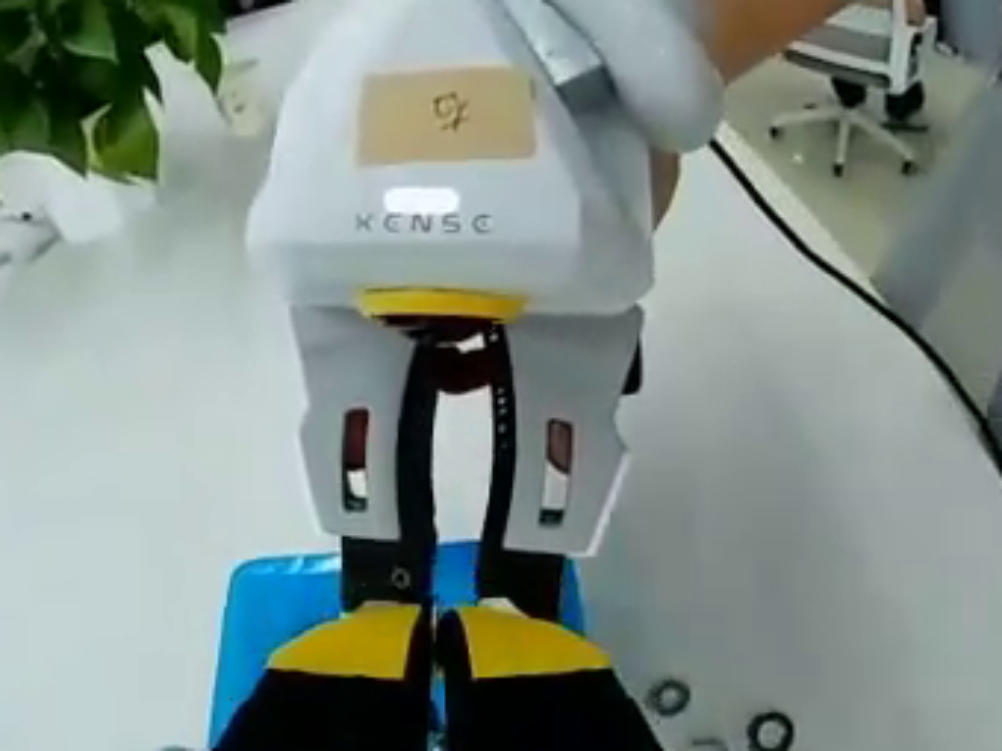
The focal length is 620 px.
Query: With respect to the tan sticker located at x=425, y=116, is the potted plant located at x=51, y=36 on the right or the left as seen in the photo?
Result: left
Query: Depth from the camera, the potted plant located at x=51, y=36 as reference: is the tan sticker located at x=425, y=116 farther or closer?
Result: closer
